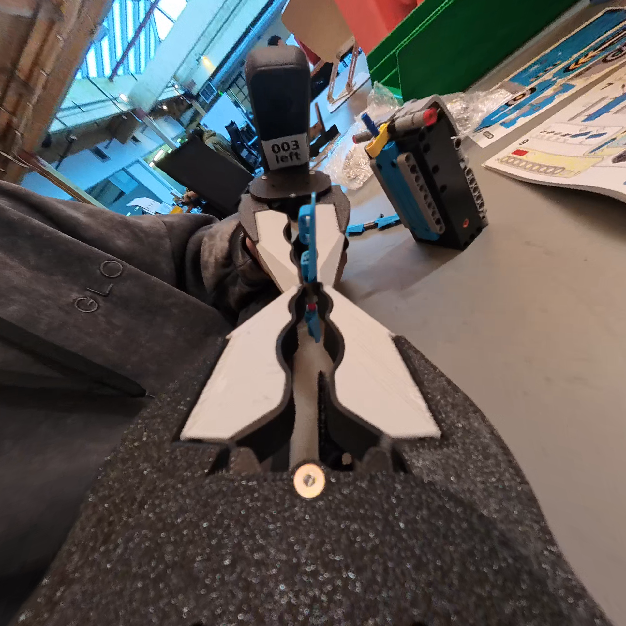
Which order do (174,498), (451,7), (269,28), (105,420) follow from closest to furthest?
(174,498), (105,420), (451,7), (269,28)

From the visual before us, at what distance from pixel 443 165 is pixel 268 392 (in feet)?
0.63

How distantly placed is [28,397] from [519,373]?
0.35m

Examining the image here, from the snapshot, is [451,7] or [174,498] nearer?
[174,498]

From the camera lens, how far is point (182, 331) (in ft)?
1.12

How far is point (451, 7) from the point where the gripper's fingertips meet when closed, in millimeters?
440

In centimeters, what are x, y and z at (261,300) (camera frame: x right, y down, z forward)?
(-7.2, -1.7, 37.0)

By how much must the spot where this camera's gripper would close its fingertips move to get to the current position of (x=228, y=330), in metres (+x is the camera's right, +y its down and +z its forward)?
(-0.127, 0.041, 0.243)

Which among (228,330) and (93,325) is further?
(228,330)

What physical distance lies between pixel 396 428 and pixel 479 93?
401 millimetres

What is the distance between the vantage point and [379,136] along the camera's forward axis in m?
0.18

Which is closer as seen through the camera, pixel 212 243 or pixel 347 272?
pixel 347 272

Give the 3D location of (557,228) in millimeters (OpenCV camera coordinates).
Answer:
(170, -59, 183)

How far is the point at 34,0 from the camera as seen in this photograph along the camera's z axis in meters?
3.10

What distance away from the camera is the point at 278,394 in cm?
7.4

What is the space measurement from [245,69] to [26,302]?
0.27 m

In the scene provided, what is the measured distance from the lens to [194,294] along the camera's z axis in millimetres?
400

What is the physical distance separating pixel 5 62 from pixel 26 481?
6030 millimetres

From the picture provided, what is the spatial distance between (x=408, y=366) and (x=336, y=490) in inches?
1.77

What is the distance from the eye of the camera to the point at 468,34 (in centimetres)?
34.8

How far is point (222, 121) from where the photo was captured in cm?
498.1

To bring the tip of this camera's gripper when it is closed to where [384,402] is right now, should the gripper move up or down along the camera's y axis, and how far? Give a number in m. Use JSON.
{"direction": "down", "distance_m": 0.039}

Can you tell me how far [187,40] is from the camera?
4742 mm

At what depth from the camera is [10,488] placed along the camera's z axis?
0.18 metres

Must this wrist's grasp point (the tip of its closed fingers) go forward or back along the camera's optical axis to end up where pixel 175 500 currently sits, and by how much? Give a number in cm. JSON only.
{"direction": "back", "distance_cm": 10.4}

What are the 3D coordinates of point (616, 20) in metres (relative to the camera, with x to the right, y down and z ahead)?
(0.312, -0.300, 0.269)

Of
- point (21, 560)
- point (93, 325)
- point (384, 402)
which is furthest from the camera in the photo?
point (93, 325)
